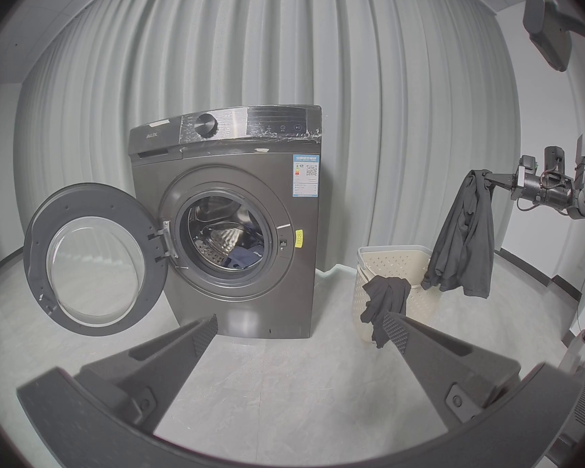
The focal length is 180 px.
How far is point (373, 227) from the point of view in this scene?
1126 millimetres

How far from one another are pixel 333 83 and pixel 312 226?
840mm

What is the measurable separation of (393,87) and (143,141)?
1255 millimetres

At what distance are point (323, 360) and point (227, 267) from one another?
20.61 inches

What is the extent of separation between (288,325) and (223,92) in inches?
45.71

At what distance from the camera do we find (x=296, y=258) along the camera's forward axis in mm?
535

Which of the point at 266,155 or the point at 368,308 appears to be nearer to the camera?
the point at 266,155

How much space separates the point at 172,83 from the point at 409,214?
1730mm

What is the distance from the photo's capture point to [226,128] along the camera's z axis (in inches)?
15.31

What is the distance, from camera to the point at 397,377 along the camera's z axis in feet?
1.606

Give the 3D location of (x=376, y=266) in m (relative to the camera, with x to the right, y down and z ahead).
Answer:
(0.393, 0.156, 0.779)

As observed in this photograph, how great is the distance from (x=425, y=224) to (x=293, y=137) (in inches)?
48.04

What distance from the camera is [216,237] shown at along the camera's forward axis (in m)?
0.843

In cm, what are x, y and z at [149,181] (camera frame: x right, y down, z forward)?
(-44.4, -15.8, 44.3)

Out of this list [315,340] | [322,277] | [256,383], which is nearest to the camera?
[256,383]

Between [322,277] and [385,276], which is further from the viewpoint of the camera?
[322,277]

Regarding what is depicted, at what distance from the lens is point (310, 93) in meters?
0.804

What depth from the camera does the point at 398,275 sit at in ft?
2.628

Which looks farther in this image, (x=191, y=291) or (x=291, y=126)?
(x=191, y=291)

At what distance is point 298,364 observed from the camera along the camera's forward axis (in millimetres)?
590

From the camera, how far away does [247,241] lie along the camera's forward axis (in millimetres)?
850

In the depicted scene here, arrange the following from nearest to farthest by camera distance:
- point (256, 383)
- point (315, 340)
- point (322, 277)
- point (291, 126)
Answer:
point (291, 126)
point (256, 383)
point (315, 340)
point (322, 277)

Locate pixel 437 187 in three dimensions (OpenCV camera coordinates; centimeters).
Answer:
(101.1, -32.2, 99.1)
